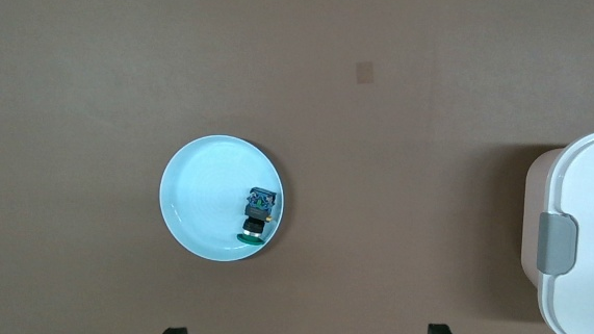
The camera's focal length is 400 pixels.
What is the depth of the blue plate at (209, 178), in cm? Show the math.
Real size ≈ 18.4 cm
Opposite edges: (222, 135), (222, 260)
Size in pixels = 260 − 135 = 125 px
Depth = focal length × real size ÷ size in pixels = 400 × 18.4 ÷ 125 = 58.9 cm
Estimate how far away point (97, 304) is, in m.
0.64
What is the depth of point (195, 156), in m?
0.60
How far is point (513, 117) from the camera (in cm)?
55.7
